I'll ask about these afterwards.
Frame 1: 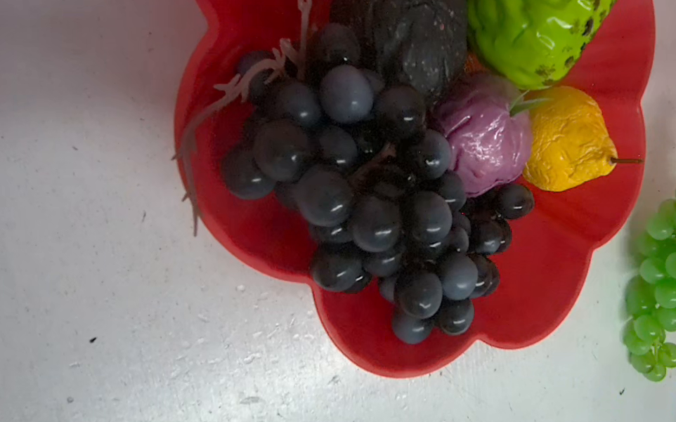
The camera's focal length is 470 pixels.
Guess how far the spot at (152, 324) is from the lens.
Around 21.3 cm
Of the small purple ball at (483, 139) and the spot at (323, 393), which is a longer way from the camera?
The spot at (323, 393)
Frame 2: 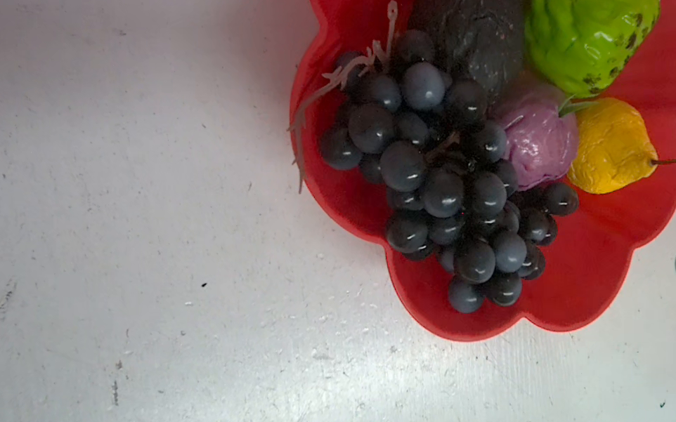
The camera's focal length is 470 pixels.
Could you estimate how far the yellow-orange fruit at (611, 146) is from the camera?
Around 23.4 cm
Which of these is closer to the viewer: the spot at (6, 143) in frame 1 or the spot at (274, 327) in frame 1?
The spot at (6, 143) in frame 1
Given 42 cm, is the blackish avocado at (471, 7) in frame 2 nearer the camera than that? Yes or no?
Yes
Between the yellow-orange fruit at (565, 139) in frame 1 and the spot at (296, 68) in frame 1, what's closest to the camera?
The spot at (296, 68) in frame 1
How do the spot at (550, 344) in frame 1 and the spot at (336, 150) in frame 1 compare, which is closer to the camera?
The spot at (336, 150) in frame 1
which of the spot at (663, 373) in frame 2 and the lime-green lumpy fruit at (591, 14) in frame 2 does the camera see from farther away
The spot at (663, 373) in frame 2
